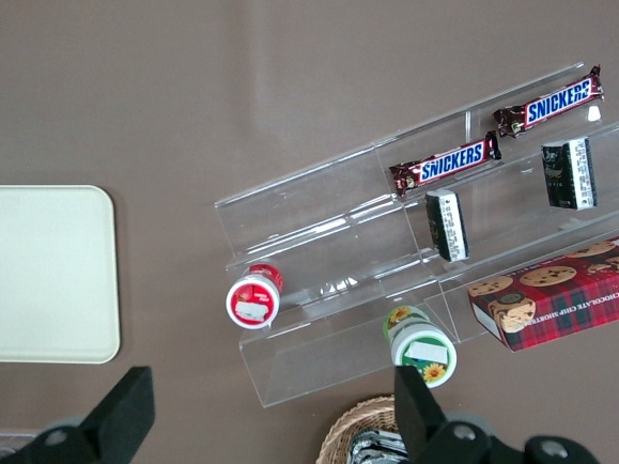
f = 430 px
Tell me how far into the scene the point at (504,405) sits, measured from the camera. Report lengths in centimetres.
Roughly 61.0 centimetres.
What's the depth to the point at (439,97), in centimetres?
Roughly 55.5 centimetres.
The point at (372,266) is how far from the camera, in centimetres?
Roughly 59.1 centimetres.
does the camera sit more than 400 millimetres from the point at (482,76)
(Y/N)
Y.
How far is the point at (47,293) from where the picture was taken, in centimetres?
Roughly 60.9 centimetres.
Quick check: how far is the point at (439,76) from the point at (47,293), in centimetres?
Roughly 62.0 centimetres.
